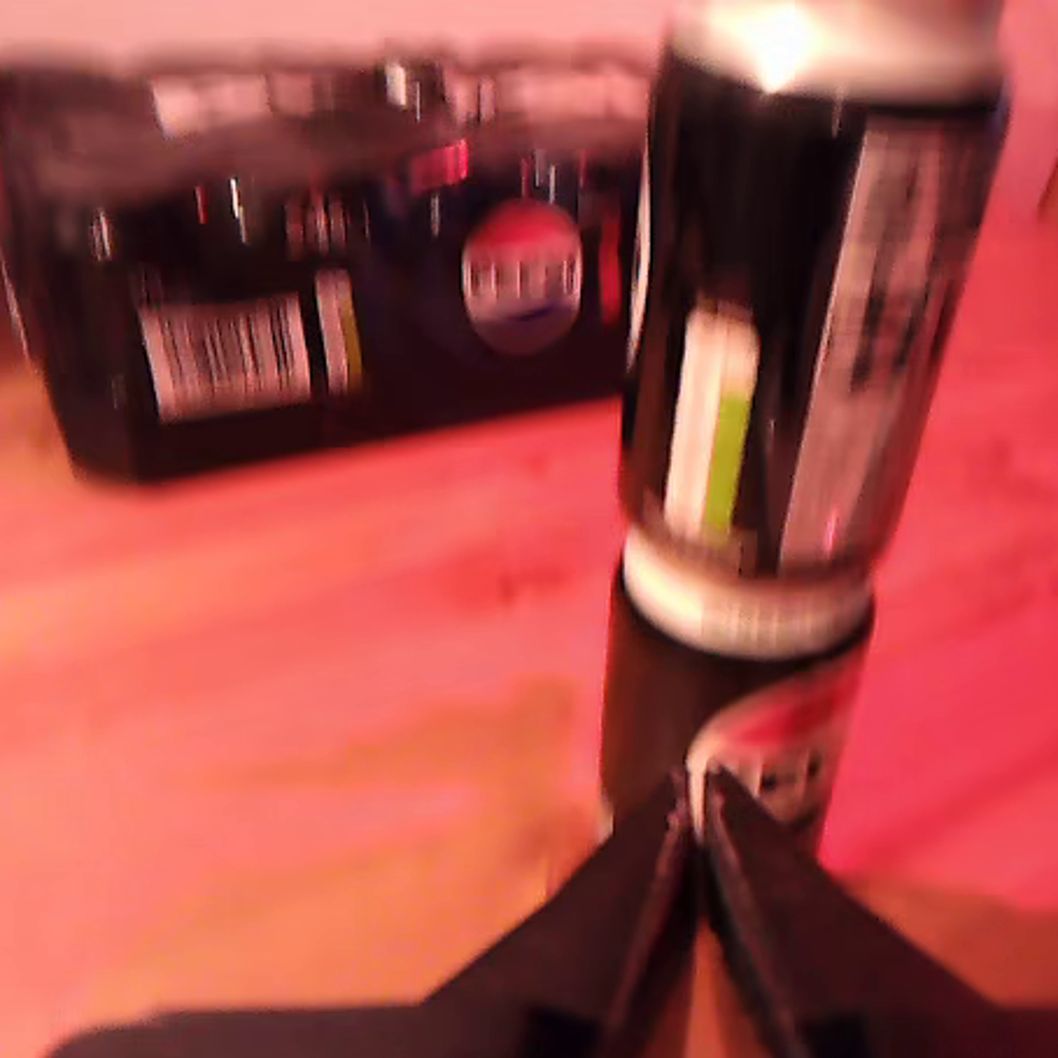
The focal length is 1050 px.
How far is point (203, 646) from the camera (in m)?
0.372
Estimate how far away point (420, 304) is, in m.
0.464
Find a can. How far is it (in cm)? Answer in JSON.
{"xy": [823, 140], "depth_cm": 16.5}
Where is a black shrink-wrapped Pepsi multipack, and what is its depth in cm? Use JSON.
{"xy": [269, 257], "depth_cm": 42.2}
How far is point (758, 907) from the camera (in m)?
0.095
